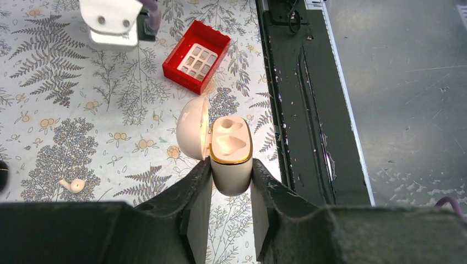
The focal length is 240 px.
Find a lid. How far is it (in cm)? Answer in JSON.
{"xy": [193, 142], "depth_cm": 11.1}
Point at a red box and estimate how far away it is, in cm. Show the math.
Pixel: (200, 35)
Edges: (179, 84), (213, 29)
Apparent size = sqrt((213 - 179)^2 + (84 - 29)^2) = 65 px
Actual size ≈ 10.4 cm
Distance = focal length * actual size / apparent size = 240 * 10.4 / 65 = 38.4 cm
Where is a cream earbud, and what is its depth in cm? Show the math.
Pixel: (75, 187)
Edges: (62, 186), (83, 186)
Apparent size = 83 - 62 = 21 px
Actual size ≈ 2.8 cm
Distance = focal length * actual size / apparent size = 240 * 2.8 / 21 = 32.0 cm
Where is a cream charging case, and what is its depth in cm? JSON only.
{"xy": [226, 143], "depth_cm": 12.6}
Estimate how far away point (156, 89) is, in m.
0.358
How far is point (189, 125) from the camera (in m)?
0.112
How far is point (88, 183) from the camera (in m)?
0.307
